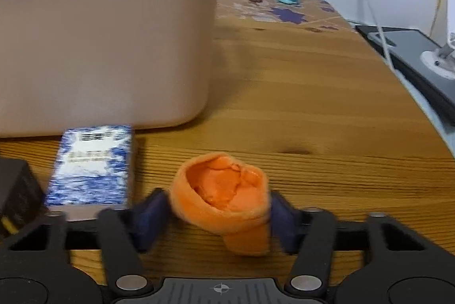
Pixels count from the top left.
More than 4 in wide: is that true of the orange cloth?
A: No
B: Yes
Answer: A: No
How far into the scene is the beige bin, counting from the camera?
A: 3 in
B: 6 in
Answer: B: 6 in
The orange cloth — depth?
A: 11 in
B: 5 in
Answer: B: 5 in
